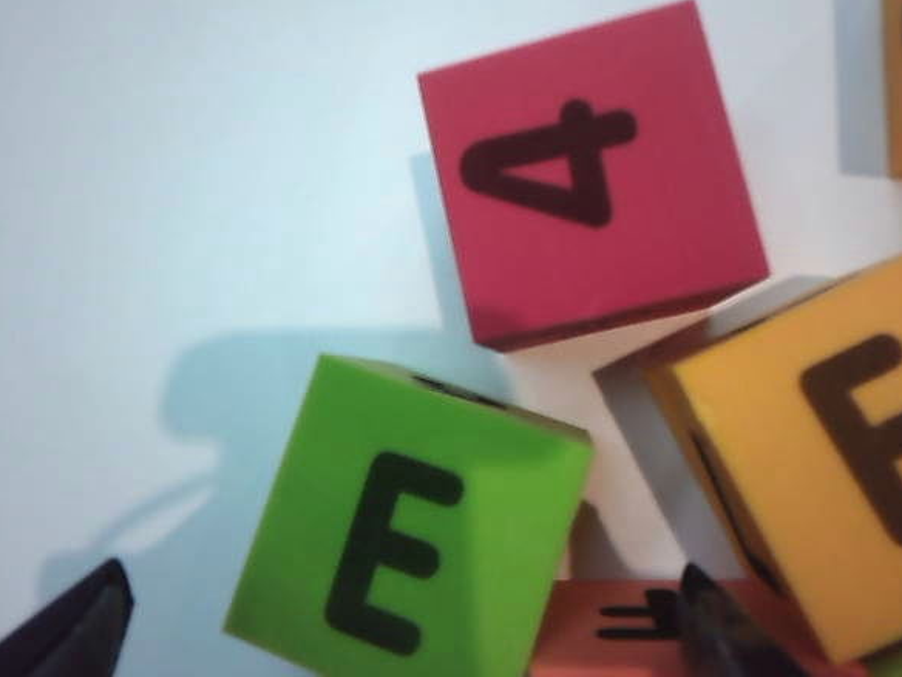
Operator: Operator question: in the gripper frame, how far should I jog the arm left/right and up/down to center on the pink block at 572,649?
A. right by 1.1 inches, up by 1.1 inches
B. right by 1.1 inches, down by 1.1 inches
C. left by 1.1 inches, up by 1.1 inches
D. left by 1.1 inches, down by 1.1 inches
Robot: B
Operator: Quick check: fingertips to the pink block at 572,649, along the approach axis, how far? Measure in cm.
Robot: 1.1 centimeters.
